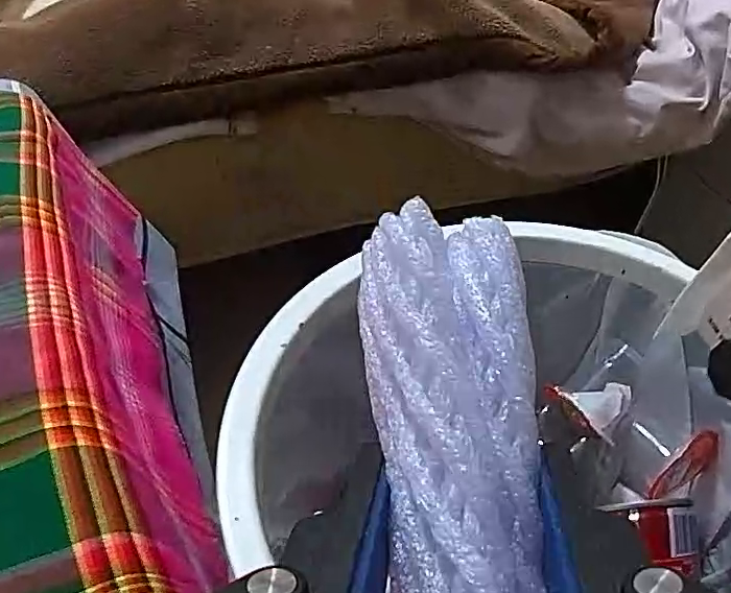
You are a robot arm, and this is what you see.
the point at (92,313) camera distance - 0.282 m.
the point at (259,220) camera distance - 0.674 m.
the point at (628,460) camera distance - 0.305 m.
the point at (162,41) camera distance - 0.561 m.
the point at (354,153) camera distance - 0.668 m.
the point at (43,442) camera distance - 0.195 m.
